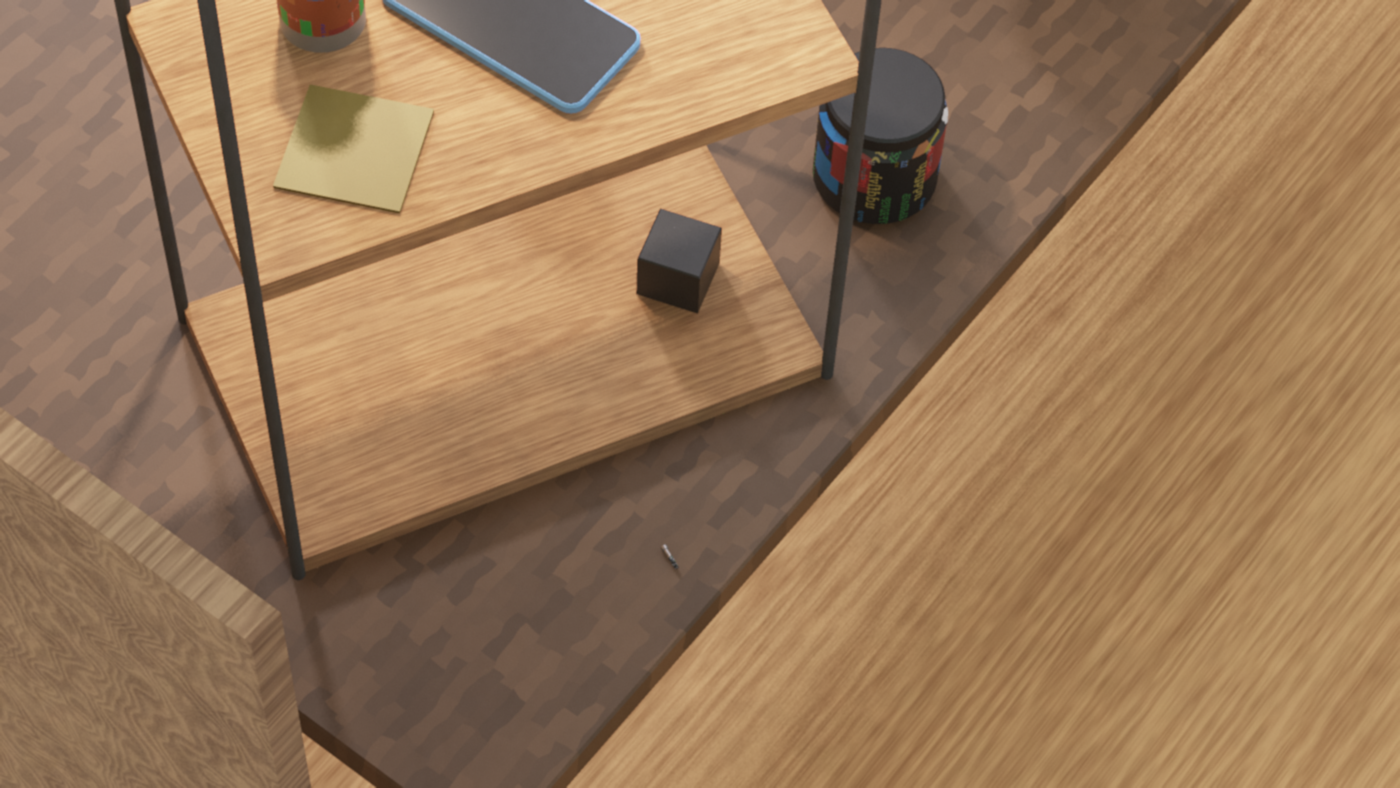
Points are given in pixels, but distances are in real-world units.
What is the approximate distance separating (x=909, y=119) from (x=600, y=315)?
0.818 feet

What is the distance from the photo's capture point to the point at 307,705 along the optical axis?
1985 mm

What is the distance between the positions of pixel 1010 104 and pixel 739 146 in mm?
201

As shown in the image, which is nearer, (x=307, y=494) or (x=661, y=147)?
(x=661, y=147)

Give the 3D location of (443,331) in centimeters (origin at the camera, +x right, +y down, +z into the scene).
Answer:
(-17.4, -4.2, 211.7)

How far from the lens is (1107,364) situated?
10.097 feet

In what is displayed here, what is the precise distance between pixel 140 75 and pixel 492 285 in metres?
0.333

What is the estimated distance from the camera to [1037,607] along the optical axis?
2932 mm

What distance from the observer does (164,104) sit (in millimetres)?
1827

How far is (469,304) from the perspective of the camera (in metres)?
2.129

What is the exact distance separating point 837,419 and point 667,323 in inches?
5.26

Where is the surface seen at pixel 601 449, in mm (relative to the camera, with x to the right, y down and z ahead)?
(-66, 37, 2076)

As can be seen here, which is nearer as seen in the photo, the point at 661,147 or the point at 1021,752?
the point at 661,147

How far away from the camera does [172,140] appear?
2214 mm

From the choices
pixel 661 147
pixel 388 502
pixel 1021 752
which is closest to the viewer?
pixel 661 147

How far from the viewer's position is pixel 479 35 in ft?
6.030

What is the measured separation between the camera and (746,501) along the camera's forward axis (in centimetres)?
207.4
